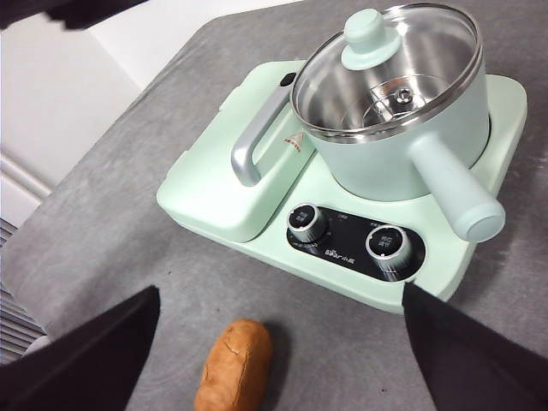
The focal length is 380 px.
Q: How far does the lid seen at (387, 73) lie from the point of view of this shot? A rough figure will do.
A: approximately 0.31 meters
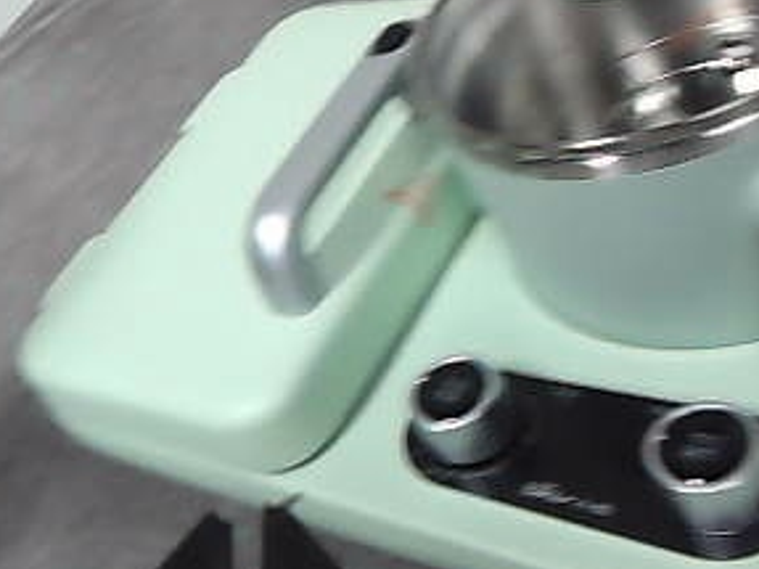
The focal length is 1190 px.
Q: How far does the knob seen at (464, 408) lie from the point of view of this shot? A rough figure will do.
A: approximately 0.39 meters
